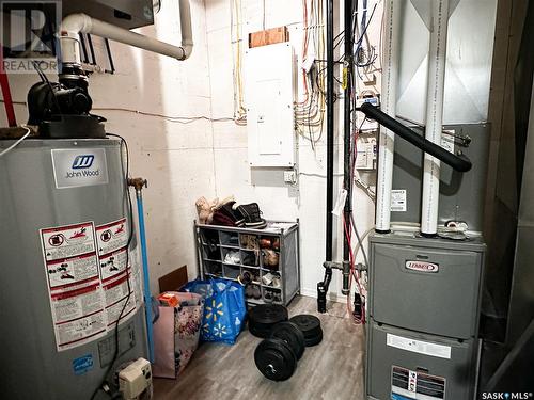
Would you mind estimating how wide the electrical panel box is? I need it in meters.
Answer: 0.30 m
Could you tell me how long the blue pipe insulation is in the real world? I need it in meters.
Answer: 0.78 m
how long the blue plastic bag located at 220,308 is? I need it in meters.
Answer: 0.38 m
In the real world, how long is the electrical panel box? I need it in meters.
Answer: 0.78 m
